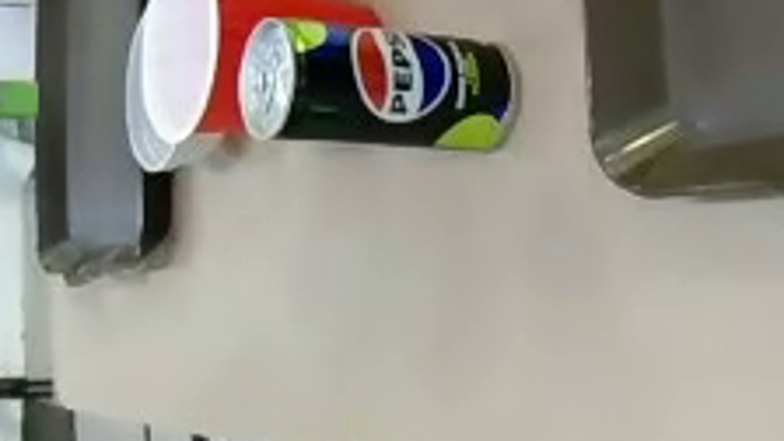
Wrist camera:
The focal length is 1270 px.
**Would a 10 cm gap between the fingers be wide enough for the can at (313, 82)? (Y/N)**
Y.

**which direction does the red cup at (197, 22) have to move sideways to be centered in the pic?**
Right.

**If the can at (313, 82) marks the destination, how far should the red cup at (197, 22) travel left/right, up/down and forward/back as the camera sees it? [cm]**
Right 7.1 cm; down 4.6 cm; back 10.0 cm.

